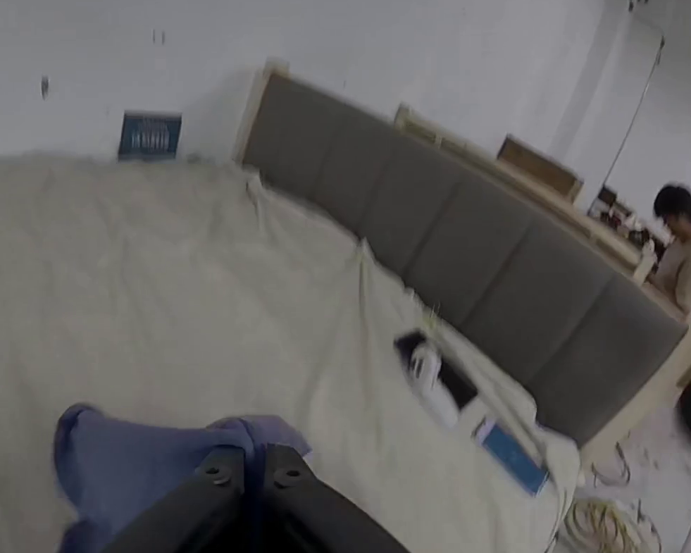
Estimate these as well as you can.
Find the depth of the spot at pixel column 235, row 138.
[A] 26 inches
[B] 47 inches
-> [B] 47 inches
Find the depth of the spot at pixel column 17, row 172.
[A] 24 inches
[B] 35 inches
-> [A] 24 inches
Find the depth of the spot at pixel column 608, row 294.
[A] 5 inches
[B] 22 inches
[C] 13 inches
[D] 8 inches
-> [B] 22 inches
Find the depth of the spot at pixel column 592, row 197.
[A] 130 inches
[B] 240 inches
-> [A] 130 inches
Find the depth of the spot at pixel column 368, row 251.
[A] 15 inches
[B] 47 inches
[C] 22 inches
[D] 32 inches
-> [D] 32 inches
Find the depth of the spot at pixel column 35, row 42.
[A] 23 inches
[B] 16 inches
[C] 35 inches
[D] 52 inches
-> [A] 23 inches
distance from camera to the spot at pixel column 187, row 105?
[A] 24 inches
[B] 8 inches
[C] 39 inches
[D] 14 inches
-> [C] 39 inches
